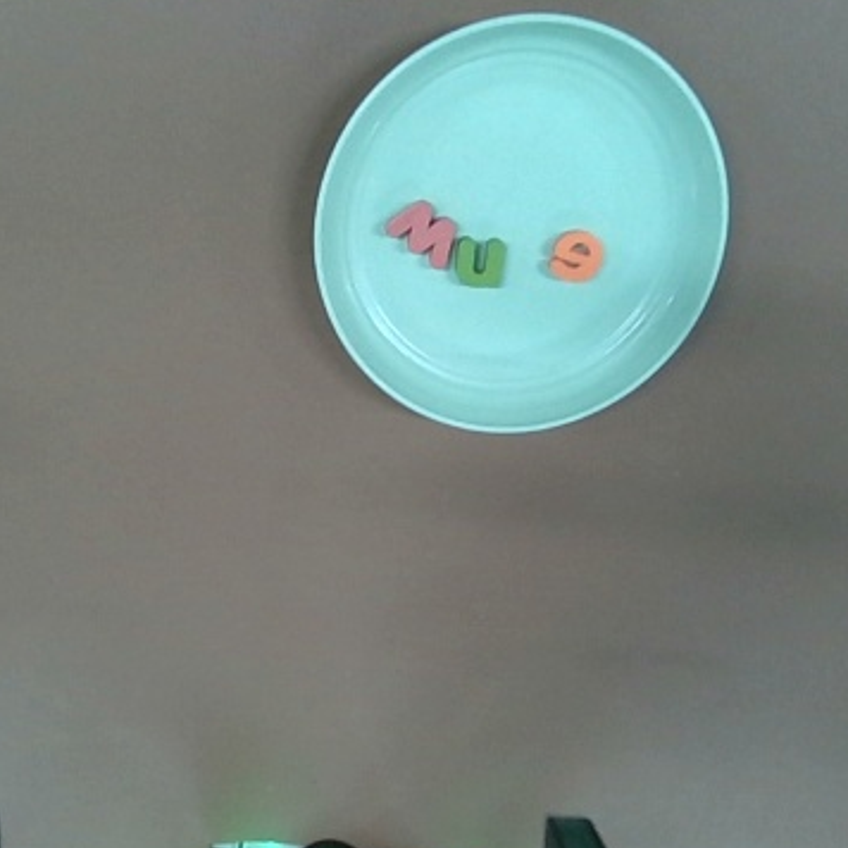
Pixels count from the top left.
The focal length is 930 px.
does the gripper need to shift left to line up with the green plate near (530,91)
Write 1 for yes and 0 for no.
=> 0
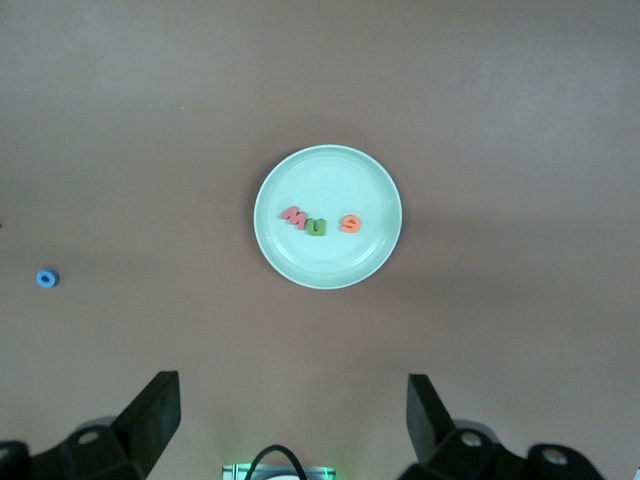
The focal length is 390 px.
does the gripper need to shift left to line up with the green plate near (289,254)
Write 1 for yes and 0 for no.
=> 1
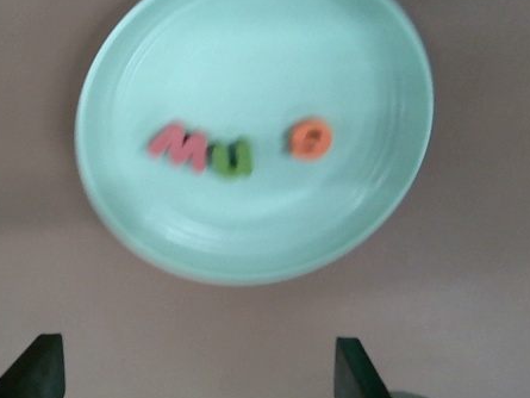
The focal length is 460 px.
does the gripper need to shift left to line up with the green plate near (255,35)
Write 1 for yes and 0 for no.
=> 0
